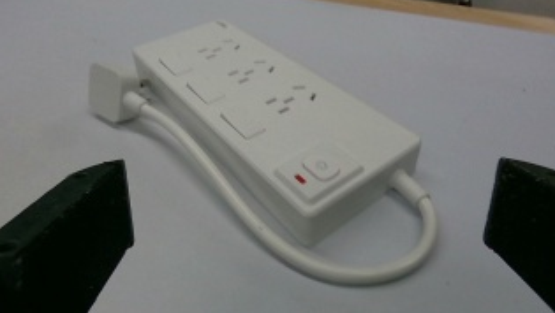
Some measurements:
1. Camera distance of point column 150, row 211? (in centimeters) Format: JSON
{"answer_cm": 21.0}
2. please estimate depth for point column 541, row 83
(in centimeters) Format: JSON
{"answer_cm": 29.2}
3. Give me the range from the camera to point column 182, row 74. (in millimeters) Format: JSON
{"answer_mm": 267}
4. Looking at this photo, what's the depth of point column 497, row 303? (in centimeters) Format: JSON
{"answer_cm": 17.0}
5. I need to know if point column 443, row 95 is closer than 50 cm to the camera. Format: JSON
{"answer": true}
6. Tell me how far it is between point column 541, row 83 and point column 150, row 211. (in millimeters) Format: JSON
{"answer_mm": 297}
